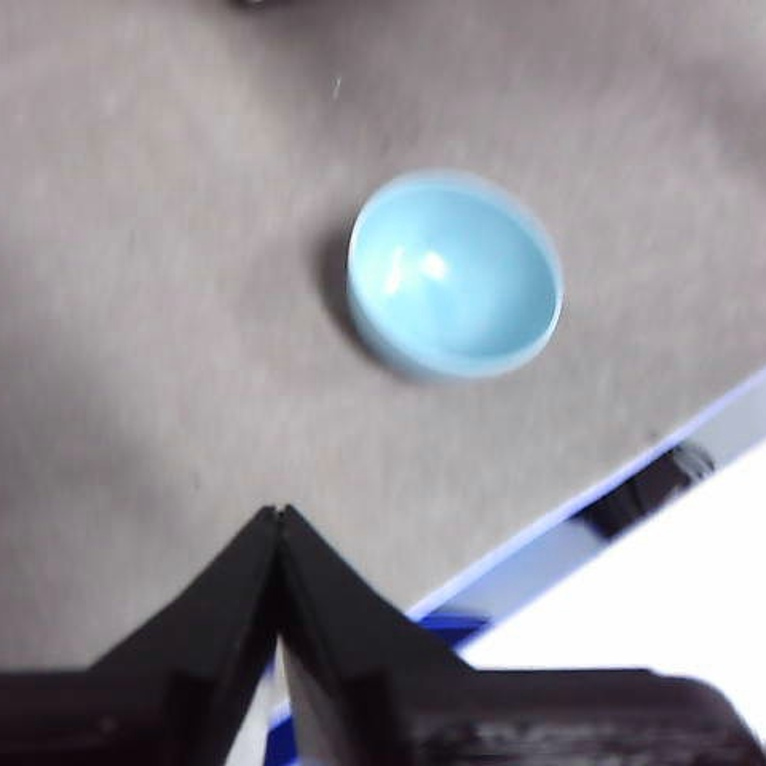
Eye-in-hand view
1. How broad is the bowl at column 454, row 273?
I'd say 12.1 cm.
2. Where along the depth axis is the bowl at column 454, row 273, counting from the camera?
Around 44.2 cm.
